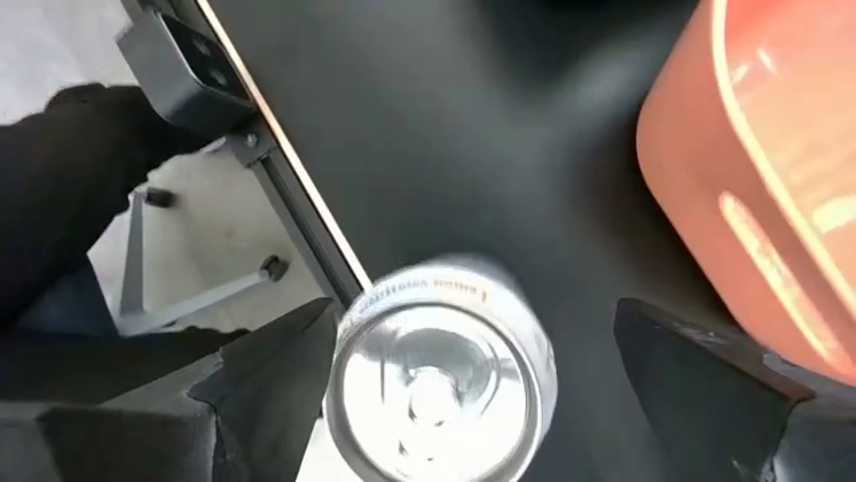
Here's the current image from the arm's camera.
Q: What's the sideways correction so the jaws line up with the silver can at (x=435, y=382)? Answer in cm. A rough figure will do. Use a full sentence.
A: The arm's lateral step to align the jaws with the silver can at (x=435, y=382) is 1 cm to the left.
